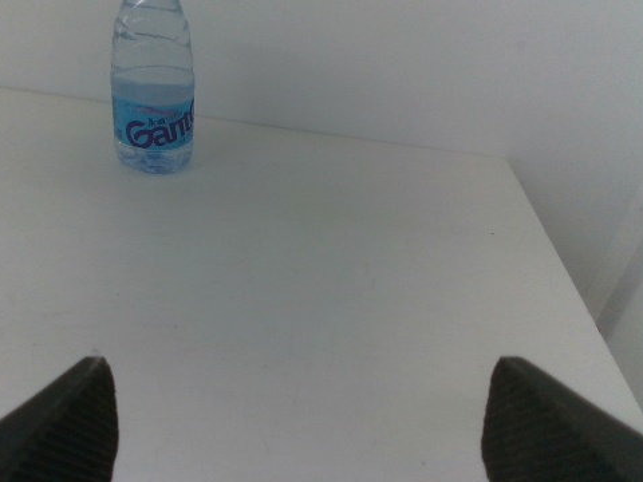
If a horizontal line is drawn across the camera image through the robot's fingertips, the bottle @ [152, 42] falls above it.
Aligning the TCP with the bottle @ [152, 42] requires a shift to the left.
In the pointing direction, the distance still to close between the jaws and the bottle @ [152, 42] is 0.38 meters.
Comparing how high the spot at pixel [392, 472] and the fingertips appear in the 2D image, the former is lower.
